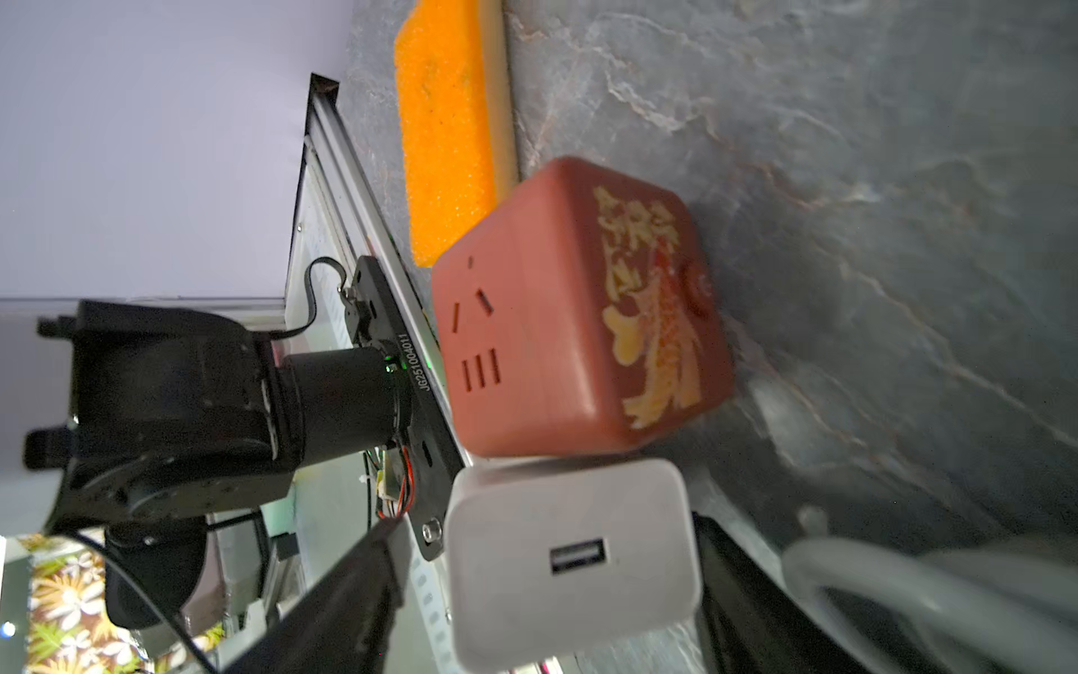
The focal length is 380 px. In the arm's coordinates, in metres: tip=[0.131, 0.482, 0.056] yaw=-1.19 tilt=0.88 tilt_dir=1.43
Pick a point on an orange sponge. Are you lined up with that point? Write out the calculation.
Orange sponge: at (450, 128)
Where the gripper would land, going straight down: (636, 488)
Error right in the picture ≈ -0.081 m
Error up in the picture ≈ 0.125 m
Picture right, in the arm's axes = (cos(yaw), sin(yaw)) = (cos(-1.19), sin(-1.19)) = (0.372, -0.928)
Picture up, in the arm's axes = (-sin(yaw), cos(yaw)) = (0.928, 0.372)
Move = error right × picture right + error up × picture up = -0.081 × (0.372, -0.928) + 0.125 × (0.928, 0.372) = (0.086, 0.122) m
New position = tip + move = (0.131, 0.482) + (0.086, 0.122) = (0.217, 0.604) m
Distance to move = √(0.086² + 0.122²) = 0.149 m
Lined up (within 0.02 m)? 0.149 ≥ 0.02, so no
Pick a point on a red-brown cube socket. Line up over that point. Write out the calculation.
Red-brown cube socket: at (571, 315)
Where the gripper would land, going straight down: (636, 488)
Error right in the picture ≈ 0.019 m, after correcting for the viewing angle (in raw pixels, the point is left of the landing spot)
Error up in the picture ≈ 0.055 m
Picture right, in the arm's axes = (cos(yaw), sin(yaw)) = (cos(-1.19), sin(-1.19)) = (0.372, -0.928)
Picture up, in the arm's axes = (-sin(yaw), cos(yaw)) = (0.928, 0.372)
Move = error right × picture right + error up × picture up = 0.019 × (0.372, -0.928) + 0.055 × (0.928, 0.372) = (0.058, 0.003) m
New position = tip + move = (0.131, 0.482) + (0.058, 0.003) = (0.189, 0.485) m
Distance to move = √(0.058² + 0.003²) = 0.058 m
Already lined up (within 0.02 m)? 0.058 ≥ 0.02, so no
